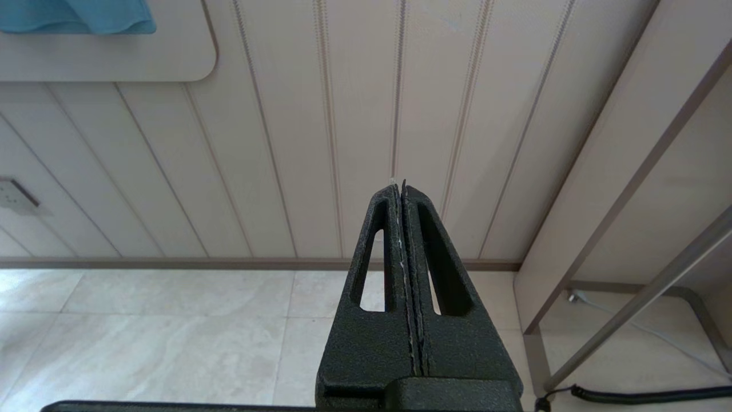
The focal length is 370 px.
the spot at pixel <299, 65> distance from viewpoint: 59.0 cm
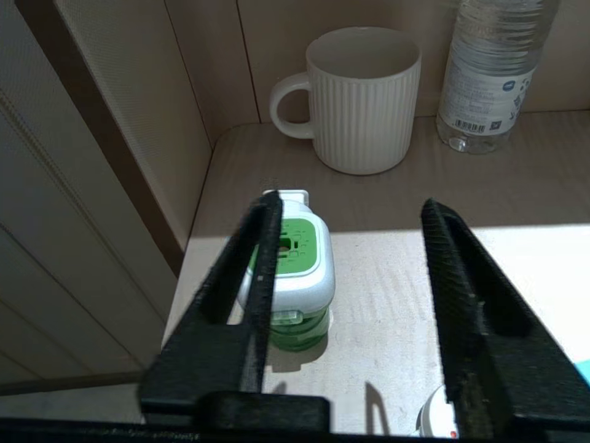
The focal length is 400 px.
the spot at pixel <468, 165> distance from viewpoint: 34.0 cm
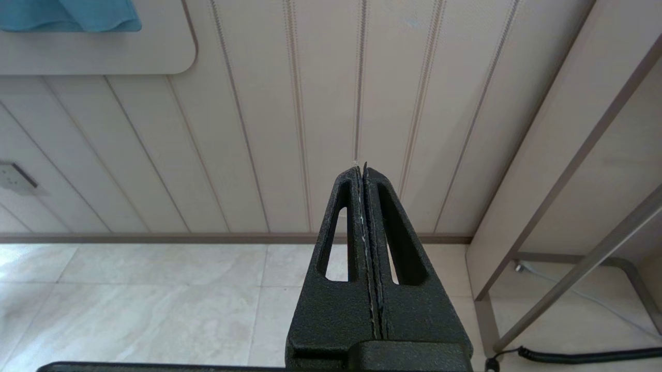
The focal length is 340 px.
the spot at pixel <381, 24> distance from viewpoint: 54.5 cm
